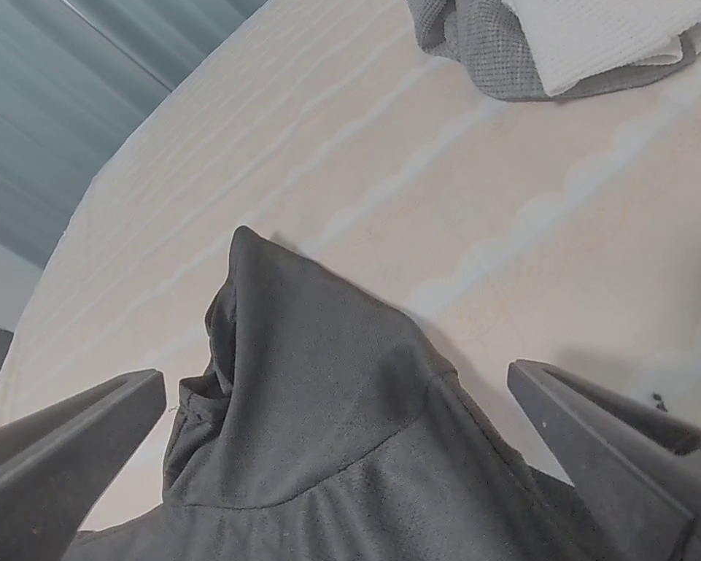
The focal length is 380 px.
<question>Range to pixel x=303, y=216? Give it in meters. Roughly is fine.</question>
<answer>0.25</answer>
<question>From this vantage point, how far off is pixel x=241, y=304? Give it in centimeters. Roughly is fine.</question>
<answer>21</answer>
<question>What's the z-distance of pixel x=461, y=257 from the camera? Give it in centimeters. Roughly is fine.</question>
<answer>16</answer>
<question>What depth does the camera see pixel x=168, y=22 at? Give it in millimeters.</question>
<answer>1044</answer>
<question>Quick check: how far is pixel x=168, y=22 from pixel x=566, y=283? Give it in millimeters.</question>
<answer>1470</answer>
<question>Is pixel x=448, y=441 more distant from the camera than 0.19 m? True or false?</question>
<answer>False.</answer>
